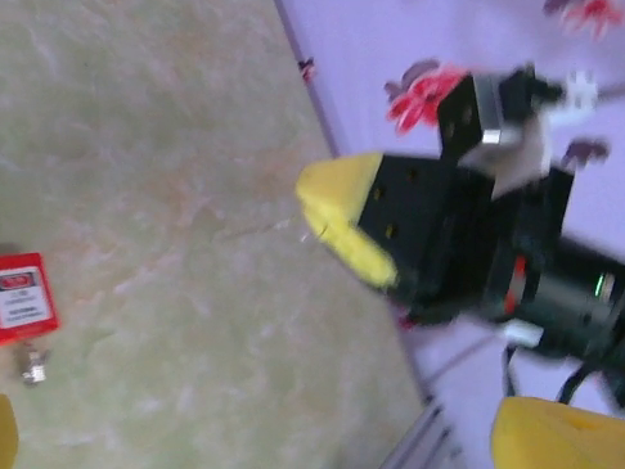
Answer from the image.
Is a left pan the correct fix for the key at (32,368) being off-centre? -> Yes
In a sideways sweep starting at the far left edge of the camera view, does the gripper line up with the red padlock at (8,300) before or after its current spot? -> Before
